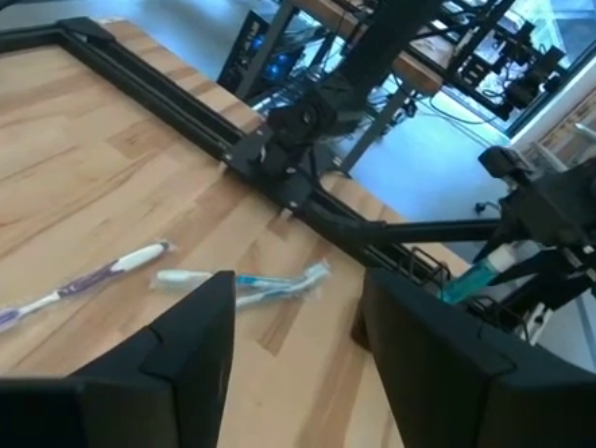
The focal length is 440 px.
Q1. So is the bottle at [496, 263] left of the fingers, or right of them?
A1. Right.

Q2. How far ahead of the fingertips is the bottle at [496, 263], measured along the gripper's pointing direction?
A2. About 287 mm.

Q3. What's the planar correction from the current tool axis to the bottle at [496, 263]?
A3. Right 217 mm, down 140 mm.

